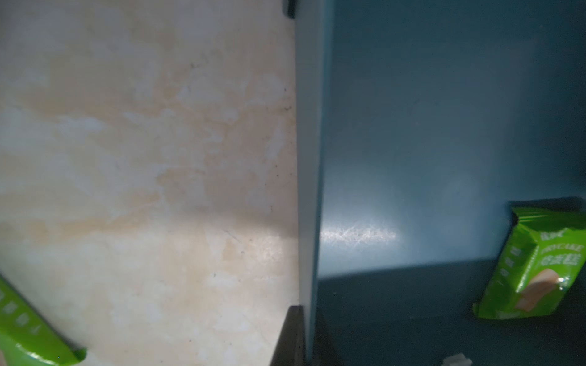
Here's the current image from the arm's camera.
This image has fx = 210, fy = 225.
**Compute the depth of the spot at (439, 202) in camera coordinates.**
11.6 centimeters

**Compute the depth of the spot at (473, 174) in camera coordinates.**
11.3 centimeters

**Compute the depth of the spot at (447, 333) in camera coordinates.**
13.6 centimeters

